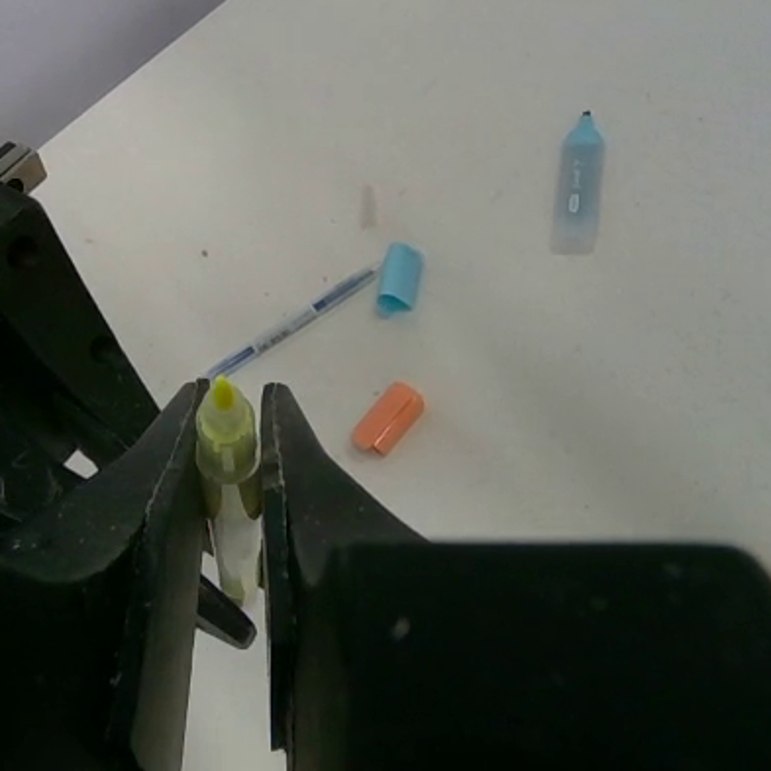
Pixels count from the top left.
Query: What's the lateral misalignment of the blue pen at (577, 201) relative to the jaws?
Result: 7.4 inches to the right.
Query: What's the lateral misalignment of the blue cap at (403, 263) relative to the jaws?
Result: 3.4 inches to the right.
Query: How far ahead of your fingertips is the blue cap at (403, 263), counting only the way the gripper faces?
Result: 9.7 inches.
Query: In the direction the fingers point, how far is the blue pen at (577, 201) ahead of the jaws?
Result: 10.2 inches.
